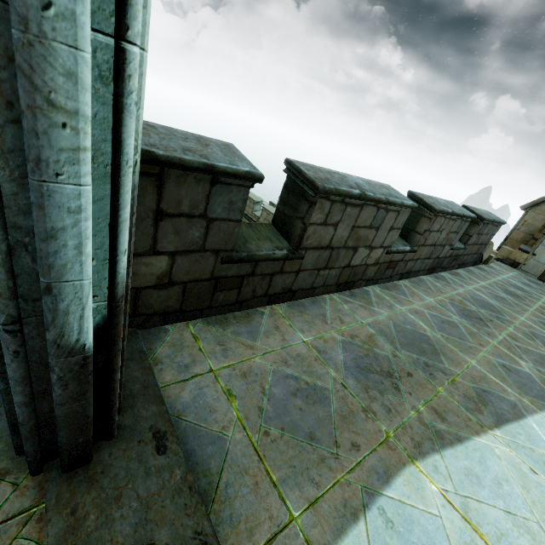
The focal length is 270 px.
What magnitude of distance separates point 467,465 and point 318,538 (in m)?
1.64

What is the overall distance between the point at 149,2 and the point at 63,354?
51.4 inches

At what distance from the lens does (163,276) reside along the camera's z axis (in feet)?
7.94

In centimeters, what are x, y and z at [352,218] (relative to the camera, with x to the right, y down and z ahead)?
(105, -72, 361)

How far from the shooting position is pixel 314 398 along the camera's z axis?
2.53 meters

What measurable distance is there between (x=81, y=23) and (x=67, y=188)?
0.41 meters

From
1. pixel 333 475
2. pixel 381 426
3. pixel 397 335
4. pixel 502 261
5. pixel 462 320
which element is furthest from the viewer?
pixel 502 261

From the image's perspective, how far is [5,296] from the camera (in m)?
0.95

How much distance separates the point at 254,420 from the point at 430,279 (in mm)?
6018

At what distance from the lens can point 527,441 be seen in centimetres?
288

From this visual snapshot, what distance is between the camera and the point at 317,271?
3816 mm

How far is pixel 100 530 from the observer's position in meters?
1.37

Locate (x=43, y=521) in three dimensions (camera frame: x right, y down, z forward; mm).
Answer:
(-1152, 1255, 1373)

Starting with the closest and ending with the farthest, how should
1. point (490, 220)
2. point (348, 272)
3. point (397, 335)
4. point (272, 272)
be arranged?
point (272, 272) < point (397, 335) < point (348, 272) < point (490, 220)

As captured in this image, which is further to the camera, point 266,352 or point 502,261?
point 502,261

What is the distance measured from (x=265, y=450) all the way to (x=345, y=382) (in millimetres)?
1166

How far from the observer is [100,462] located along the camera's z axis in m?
1.60

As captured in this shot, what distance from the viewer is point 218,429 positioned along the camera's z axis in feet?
6.64

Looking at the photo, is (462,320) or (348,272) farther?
(462,320)

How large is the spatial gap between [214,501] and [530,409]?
3.96 metres

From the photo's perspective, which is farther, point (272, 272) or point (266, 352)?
point (272, 272)

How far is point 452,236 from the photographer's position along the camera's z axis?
20.7 ft

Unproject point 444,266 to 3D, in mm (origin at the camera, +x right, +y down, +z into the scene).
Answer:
(4625, -171, 7309)
